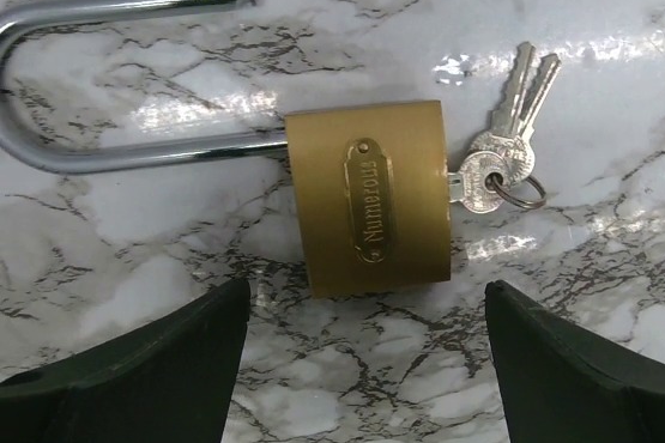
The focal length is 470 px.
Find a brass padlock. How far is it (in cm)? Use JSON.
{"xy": [368, 165], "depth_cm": 13.4}
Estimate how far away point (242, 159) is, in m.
0.144
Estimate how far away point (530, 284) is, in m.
0.171
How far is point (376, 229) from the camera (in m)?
0.139
